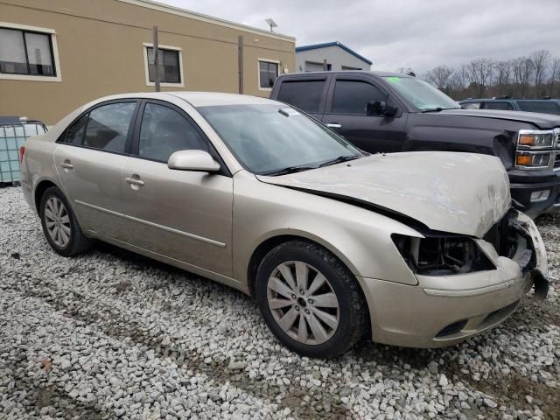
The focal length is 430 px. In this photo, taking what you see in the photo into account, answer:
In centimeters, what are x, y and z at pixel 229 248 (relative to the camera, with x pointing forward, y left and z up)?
(277, 33, -25)

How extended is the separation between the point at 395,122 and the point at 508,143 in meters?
1.26

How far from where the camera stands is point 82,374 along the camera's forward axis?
2453 millimetres

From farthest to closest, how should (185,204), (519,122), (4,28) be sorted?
1. (4,28)
2. (519,122)
3. (185,204)

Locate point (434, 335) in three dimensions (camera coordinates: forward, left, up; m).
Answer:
(2.21, -0.80, -0.65)

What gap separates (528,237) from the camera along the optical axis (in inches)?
107

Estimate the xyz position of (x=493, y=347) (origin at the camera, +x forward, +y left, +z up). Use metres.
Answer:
(2.64, -1.32, -0.85)

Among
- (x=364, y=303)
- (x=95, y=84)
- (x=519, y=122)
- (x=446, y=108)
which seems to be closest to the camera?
(x=364, y=303)

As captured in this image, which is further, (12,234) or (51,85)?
(51,85)

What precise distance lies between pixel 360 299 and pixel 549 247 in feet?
10.2

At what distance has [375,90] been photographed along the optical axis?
5441 mm

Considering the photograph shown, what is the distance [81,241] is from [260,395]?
2665 mm

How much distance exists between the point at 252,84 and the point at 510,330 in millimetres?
19649

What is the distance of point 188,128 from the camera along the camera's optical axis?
3.11m

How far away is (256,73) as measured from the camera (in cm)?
2127

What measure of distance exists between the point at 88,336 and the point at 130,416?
888mm

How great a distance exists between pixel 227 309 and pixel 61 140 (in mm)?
2399

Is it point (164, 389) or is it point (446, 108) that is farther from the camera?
point (446, 108)

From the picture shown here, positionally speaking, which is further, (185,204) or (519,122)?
(519,122)

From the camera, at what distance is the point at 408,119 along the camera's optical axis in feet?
16.6

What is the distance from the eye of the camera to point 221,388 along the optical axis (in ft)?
7.65

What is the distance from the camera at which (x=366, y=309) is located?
90.2 inches

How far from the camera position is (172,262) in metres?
3.25
